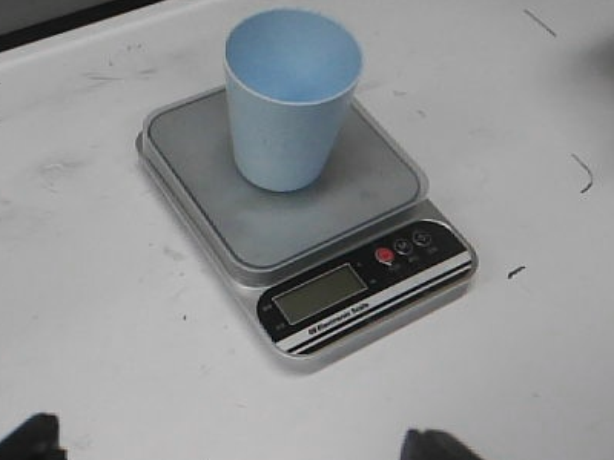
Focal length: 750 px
(1) What is the true length of the cup at (x=293, y=63), not its size in pixels in mm? Roughly is fine. Digits only.
Solution: 99
(2) Please work out how wide the cup at (x=293, y=63) is. Measure in mm. Roughly is fine. Digits only.
Solution: 66
(3) Could you work out the distance between the scale at (x=333, y=262) and the cup at (x=293, y=63) in mm? Roughly is fine. Digits only.
Solution: 118
